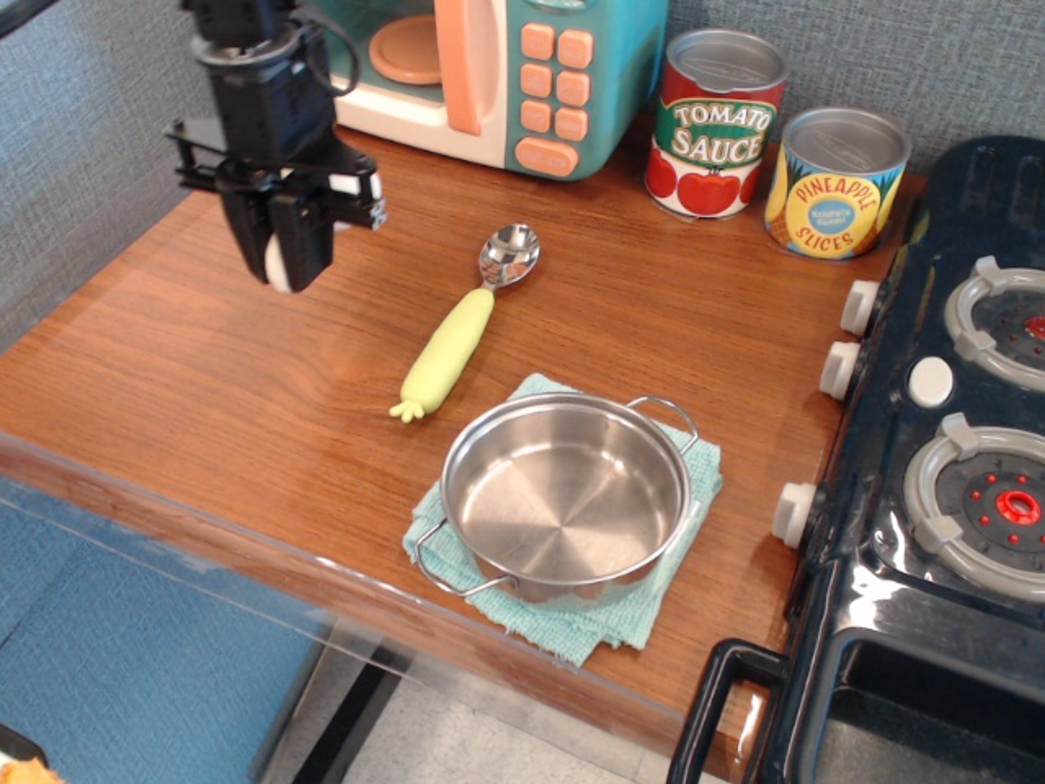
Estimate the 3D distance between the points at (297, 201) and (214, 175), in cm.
5.1
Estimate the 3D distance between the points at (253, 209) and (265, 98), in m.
0.06
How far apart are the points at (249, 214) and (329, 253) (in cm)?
4.2
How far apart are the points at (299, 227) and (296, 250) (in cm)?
1.4
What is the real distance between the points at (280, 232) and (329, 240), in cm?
2.4
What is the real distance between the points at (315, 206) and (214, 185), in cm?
5.4
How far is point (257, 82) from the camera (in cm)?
39.0
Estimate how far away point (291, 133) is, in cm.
41.3
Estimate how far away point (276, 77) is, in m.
0.40
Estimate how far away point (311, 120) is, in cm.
42.3
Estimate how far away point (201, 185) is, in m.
0.45
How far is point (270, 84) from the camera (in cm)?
39.2
